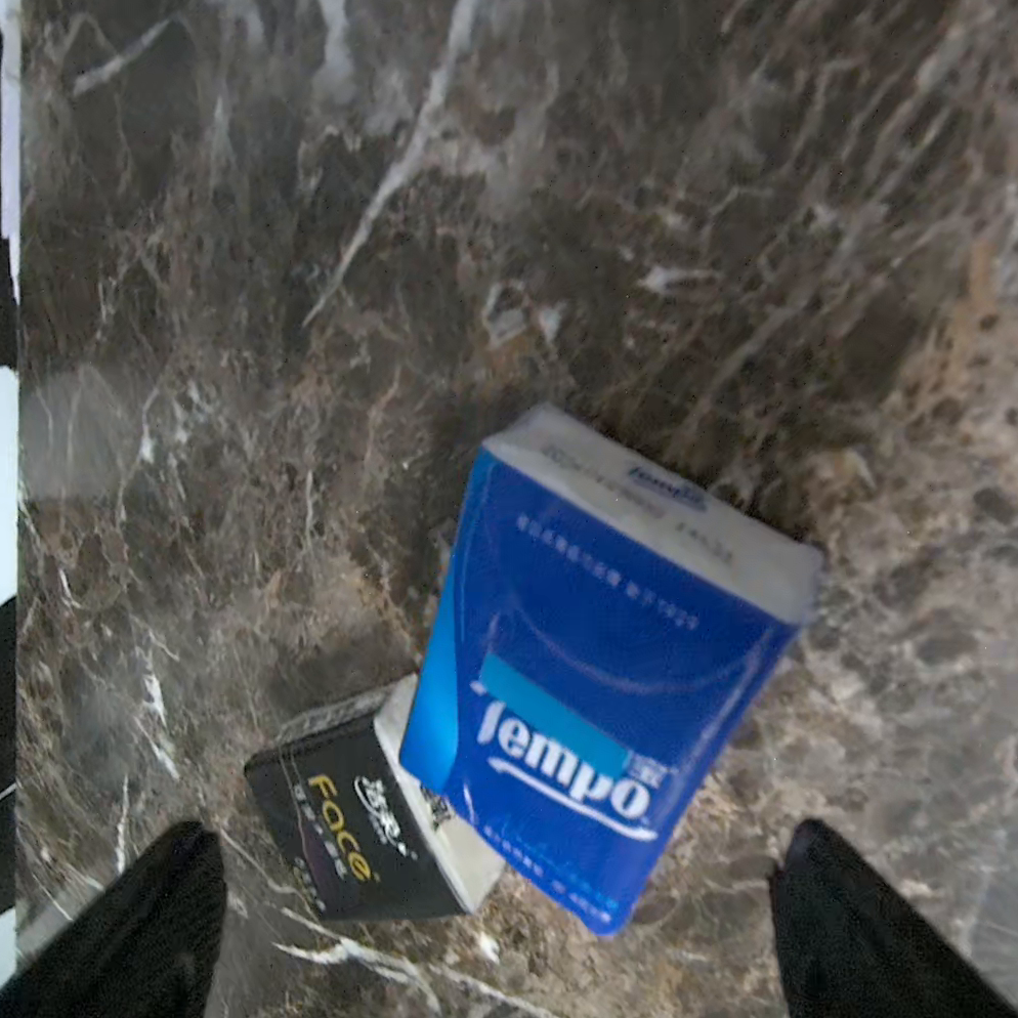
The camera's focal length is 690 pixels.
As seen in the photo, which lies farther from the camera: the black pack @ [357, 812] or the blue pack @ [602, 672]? the black pack
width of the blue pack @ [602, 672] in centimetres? 5.0cm
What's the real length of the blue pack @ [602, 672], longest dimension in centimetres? 7.6cm
